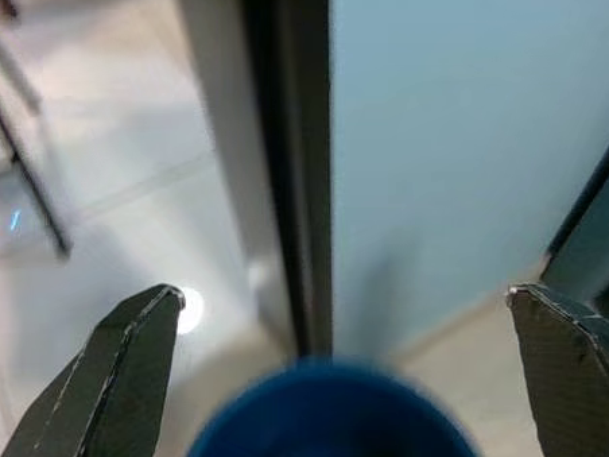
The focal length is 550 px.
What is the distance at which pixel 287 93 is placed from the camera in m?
0.34

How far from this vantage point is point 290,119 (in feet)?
1.18

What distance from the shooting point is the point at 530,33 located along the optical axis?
405mm

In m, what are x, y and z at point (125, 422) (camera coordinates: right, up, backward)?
(-0.025, -0.027, -0.074)

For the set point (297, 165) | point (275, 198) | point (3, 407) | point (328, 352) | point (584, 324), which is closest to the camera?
point (584, 324)

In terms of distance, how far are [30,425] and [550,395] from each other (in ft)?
0.26

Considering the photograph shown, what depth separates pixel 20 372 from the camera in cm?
89.4

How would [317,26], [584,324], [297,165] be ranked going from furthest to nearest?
[297,165], [317,26], [584,324]

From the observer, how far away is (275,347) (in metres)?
0.90

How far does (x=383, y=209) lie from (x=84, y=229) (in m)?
0.74

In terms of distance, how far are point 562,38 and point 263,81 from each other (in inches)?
9.88

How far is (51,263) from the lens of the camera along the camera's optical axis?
1.01 metres

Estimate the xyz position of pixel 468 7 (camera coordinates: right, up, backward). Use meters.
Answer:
(0.104, 0.140, -0.349)

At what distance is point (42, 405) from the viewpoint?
78mm

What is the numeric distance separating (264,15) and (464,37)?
14.5 centimetres

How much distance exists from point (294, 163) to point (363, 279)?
0.739ft

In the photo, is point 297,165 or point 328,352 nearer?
point 297,165

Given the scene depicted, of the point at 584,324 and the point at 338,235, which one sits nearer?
the point at 584,324

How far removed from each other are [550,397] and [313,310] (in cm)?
51.0

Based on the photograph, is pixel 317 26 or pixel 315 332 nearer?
pixel 317 26

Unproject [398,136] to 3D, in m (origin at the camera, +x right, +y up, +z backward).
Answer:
(0.071, 0.069, -0.417)

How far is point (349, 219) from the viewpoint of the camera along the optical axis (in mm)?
474

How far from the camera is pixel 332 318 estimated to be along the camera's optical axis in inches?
24.38
